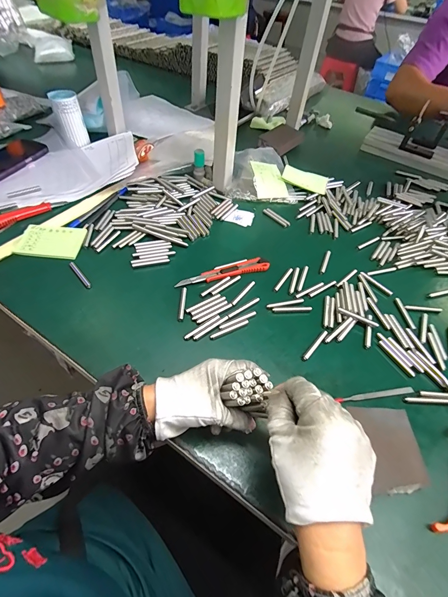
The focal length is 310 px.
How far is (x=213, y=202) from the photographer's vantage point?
2.044 ft

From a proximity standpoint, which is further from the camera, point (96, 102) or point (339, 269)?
point (96, 102)

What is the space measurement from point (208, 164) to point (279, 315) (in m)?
0.414

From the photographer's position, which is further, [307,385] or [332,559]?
[307,385]

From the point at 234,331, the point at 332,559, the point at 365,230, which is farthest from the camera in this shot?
the point at 365,230

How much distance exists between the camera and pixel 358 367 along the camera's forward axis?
41.3 centimetres

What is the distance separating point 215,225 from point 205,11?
0.294 metres

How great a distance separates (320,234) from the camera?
1.930 feet

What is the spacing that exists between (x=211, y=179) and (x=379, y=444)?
0.555 metres

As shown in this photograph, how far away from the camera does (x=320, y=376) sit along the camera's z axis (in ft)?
1.300

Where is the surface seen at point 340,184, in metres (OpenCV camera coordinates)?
(0.263, -0.256, 0.703)

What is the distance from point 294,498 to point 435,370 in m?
0.305

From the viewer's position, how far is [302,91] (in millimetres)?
767

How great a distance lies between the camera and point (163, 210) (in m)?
0.583

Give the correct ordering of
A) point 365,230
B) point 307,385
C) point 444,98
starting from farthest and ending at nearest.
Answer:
point 444,98
point 365,230
point 307,385

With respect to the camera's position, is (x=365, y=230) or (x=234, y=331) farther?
(x=365, y=230)

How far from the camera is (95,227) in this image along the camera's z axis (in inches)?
21.35

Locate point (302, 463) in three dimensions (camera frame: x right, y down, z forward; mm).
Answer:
(55, 116, 219)

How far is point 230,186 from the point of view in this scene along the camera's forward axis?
664 mm

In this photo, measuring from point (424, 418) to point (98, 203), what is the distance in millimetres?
624

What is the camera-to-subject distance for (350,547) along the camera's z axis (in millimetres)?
203

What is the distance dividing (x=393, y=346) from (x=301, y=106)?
2.177 ft

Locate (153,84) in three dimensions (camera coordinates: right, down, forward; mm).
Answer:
(-284, -862, 1258)
